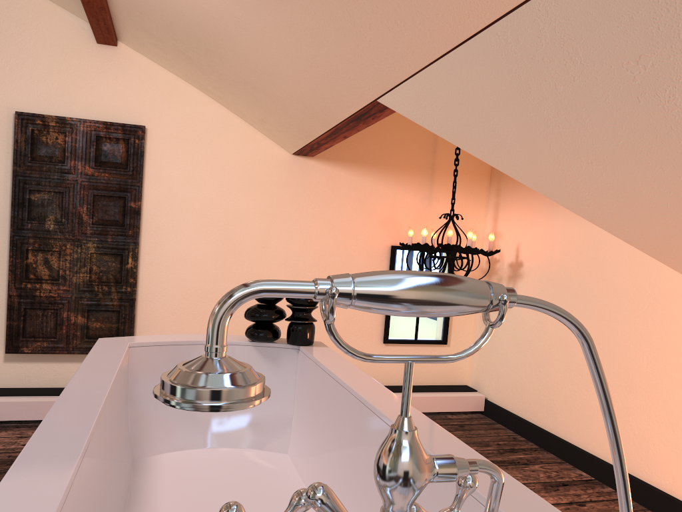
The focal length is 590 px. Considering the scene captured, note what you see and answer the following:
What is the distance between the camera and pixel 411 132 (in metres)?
3.77

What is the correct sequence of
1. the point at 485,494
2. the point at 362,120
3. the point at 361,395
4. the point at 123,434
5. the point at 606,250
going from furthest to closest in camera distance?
the point at 606,250, the point at 362,120, the point at 123,434, the point at 361,395, the point at 485,494

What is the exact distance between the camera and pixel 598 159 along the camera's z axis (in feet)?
4.35

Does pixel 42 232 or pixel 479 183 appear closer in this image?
pixel 42 232

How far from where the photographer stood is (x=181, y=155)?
11.1ft

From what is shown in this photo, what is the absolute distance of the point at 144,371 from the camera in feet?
6.65

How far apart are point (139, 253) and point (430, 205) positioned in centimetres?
182

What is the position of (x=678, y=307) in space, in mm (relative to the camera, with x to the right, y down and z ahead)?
(1388, 115, 2428)

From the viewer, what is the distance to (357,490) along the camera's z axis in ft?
4.80

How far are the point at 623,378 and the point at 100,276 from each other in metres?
2.71

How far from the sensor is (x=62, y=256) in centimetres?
320

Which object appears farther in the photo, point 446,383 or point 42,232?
point 446,383

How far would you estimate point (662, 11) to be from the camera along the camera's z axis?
0.99 metres

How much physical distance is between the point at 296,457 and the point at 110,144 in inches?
83.5

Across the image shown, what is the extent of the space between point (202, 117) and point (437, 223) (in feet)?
5.24

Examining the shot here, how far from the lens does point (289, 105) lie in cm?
273

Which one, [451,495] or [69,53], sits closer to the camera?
[451,495]

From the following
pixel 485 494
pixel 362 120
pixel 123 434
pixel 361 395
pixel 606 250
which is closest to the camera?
pixel 485 494

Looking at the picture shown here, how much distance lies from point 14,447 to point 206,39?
6.73ft

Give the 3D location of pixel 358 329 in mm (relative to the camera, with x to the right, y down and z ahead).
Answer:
(113, 319, 3766)

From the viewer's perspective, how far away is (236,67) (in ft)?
8.78

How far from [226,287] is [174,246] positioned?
1.24 feet

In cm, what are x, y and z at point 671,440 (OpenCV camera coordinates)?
(137, 66, 244)
